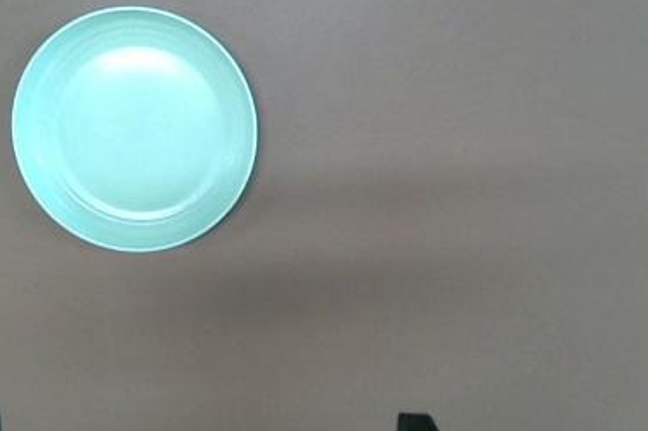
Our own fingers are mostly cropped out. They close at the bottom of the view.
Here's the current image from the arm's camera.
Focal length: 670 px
Calculate the end-effector-frame translation, excluding approach, that aligns the gripper with the blue plate at 132,115. Give it in cm. Leave out the unit. Use signs: + is right and down.

-8.3, -7.3

I need the approach-axis distance from the fingertips to the blue plate at 132,115. Give it in cm. Leave out the unit.

40.4

